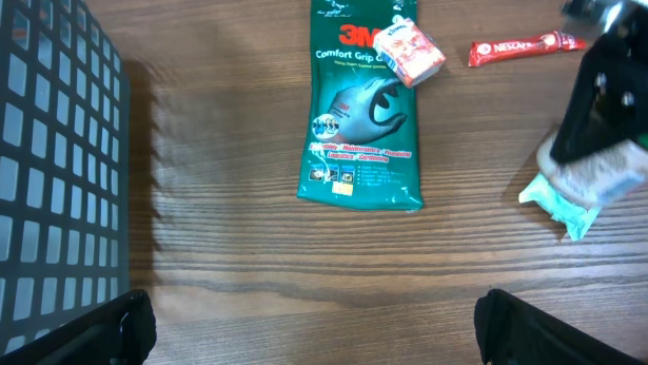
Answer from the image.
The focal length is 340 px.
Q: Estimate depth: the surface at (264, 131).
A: Roughly 0.417 metres from the viewpoint.
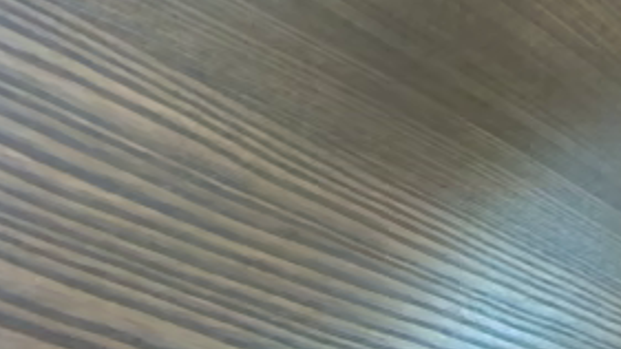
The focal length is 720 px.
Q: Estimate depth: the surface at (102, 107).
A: Roughly 0.300 metres from the viewpoint.
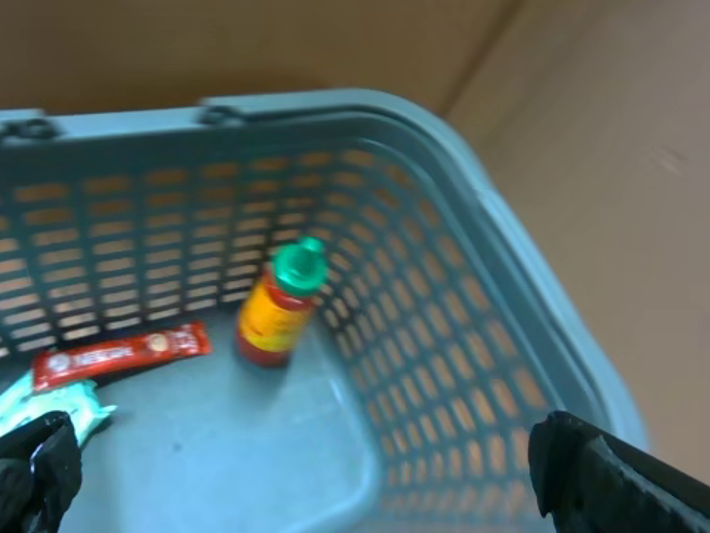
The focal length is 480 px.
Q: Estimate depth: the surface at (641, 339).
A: Roughly 0.559 metres from the viewpoint.
